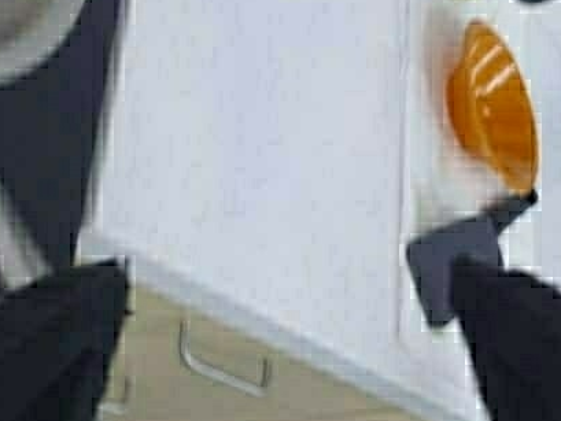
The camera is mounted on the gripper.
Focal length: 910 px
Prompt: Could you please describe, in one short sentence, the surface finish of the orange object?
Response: It is plain and glossy, with bright reflections of light.

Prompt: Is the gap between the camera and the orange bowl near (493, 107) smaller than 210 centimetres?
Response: Yes

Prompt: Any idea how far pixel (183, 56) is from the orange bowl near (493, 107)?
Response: 49.9 centimetres

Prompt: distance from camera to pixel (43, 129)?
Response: 45.4 centimetres

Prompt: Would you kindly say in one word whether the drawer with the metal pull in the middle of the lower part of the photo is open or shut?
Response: Shut

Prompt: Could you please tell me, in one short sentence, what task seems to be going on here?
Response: A gripper seems to be moving over a kitchen worktop, perhaps to handle the items on it, though the exact task isn't clear.

